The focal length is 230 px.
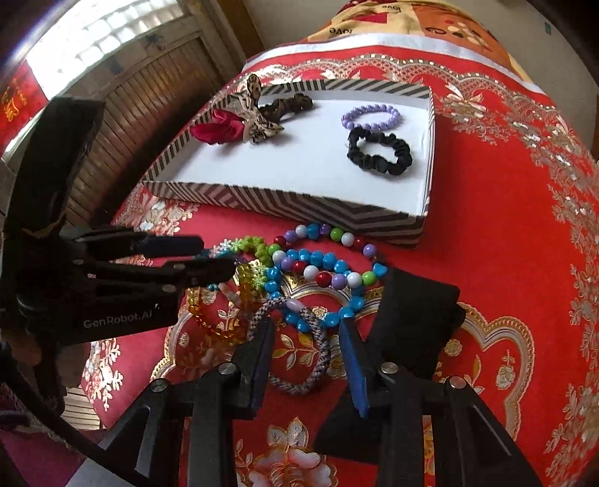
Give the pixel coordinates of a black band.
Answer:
[412, 318]

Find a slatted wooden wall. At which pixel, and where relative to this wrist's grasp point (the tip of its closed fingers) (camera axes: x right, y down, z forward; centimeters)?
(142, 112), offset (-39.4, -41.5, 24.4)

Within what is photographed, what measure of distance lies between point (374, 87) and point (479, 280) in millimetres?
265

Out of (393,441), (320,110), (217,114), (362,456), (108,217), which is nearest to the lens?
(393,441)

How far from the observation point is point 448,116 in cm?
20.6

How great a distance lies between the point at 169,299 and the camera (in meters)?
0.09

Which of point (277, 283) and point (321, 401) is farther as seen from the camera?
point (277, 283)

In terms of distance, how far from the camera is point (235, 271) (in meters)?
0.16

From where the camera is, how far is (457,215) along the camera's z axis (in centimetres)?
14.9

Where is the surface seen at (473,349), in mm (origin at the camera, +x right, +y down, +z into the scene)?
(107, 52, 108)

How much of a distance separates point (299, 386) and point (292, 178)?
176 millimetres

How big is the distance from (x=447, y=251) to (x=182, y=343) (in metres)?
0.21

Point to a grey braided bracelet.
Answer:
(318, 337)

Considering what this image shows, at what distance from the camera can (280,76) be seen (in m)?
0.34

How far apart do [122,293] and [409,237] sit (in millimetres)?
161

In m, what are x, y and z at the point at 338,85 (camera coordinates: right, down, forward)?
(0.051, -0.248, 0.243)

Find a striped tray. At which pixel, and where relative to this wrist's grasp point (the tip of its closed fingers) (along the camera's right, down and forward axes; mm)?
[285,200], offset (-13, -82, 28)

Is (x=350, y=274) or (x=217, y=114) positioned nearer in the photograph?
(x=350, y=274)

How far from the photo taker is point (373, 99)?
241 millimetres

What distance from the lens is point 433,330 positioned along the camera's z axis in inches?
3.90

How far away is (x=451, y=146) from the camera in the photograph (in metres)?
0.18
